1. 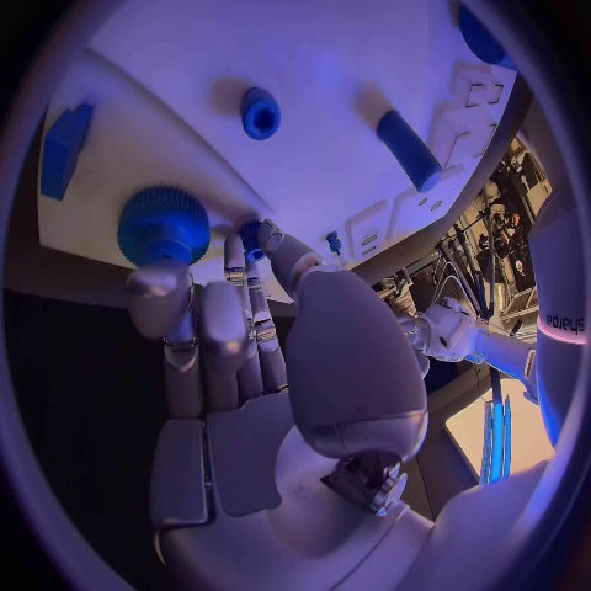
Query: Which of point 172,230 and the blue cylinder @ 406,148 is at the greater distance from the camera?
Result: Point 172,230
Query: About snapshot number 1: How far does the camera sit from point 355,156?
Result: About 8.3 centimetres
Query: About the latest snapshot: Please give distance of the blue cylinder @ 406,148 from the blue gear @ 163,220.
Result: About 13.1 centimetres
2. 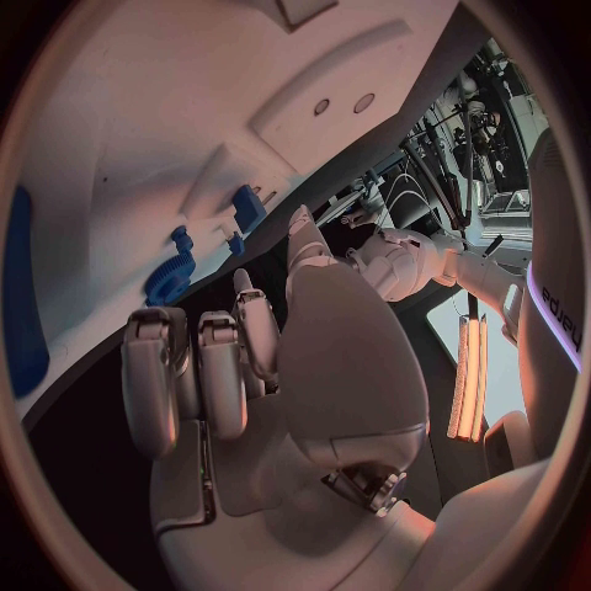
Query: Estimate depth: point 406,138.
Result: About 37.2 centimetres
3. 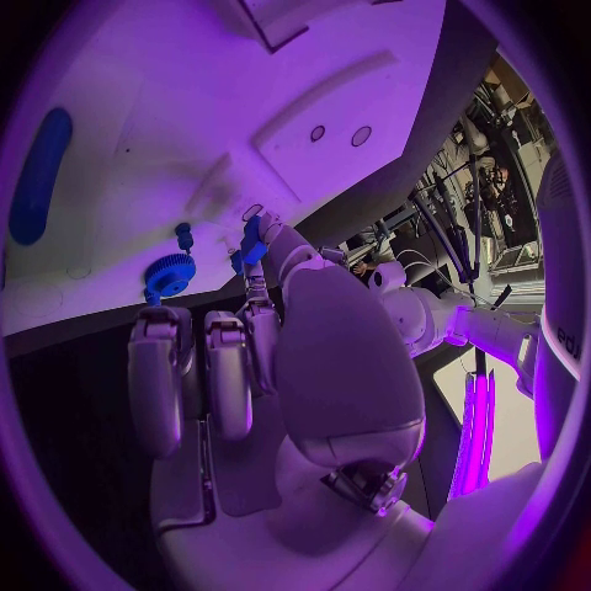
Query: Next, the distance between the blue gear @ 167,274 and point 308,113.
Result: About 17.5 centimetres
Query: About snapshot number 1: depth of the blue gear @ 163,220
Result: About 7.3 centimetres
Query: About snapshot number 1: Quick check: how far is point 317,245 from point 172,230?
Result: About 15.1 centimetres
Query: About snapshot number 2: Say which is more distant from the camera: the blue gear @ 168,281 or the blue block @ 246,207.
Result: The blue gear
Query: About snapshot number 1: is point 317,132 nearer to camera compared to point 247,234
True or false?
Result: True
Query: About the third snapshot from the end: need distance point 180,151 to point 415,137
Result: About 11.1 centimetres
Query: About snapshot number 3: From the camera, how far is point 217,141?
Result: About 7.9 centimetres
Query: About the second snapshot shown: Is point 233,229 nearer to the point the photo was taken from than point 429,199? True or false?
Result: True
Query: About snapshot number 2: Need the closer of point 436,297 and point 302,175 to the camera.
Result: Point 302,175
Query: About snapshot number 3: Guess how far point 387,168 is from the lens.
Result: About 20.9 centimetres
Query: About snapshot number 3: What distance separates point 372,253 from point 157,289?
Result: About 173.2 centimetres
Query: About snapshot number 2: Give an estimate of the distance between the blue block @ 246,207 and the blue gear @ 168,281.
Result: About 10.4 centimetres
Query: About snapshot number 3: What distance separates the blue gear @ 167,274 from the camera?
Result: About 14.8 centimetres
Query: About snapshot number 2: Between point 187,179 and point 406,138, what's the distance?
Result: About 64.2 centimetres
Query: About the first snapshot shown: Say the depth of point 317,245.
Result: About 19.2 centimetres
